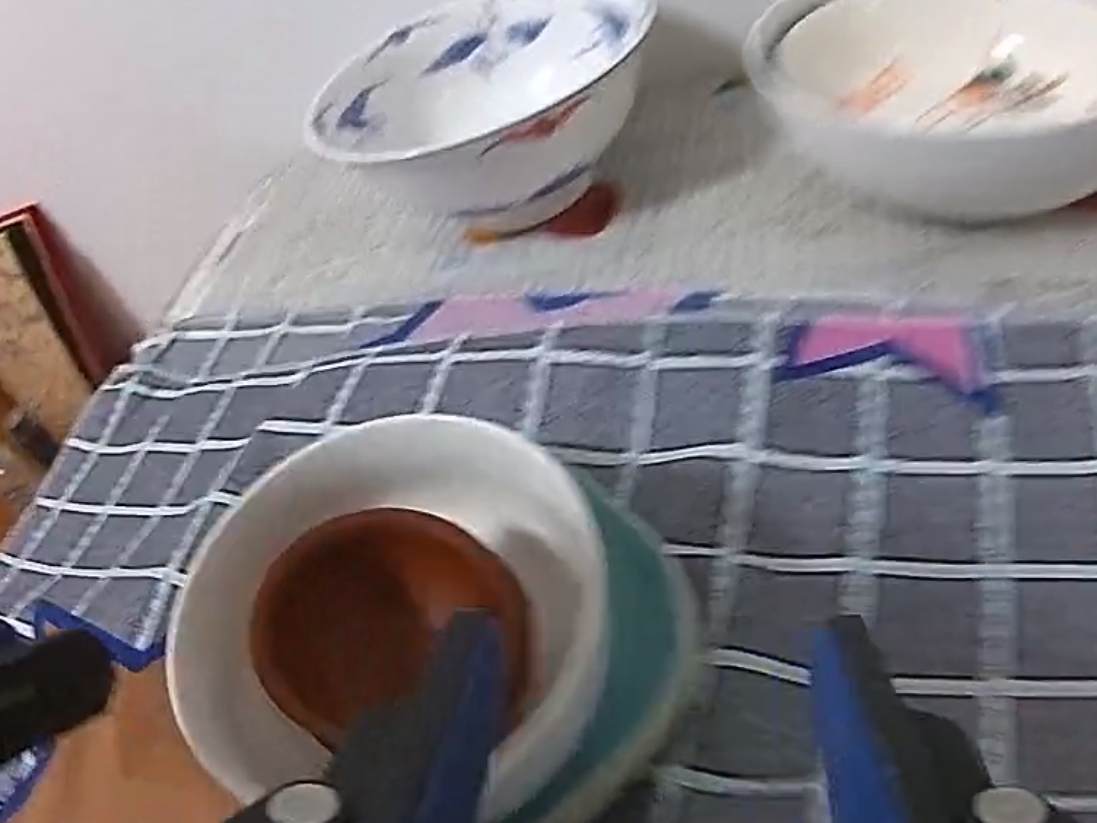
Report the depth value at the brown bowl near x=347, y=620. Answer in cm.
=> about 23.2 cm
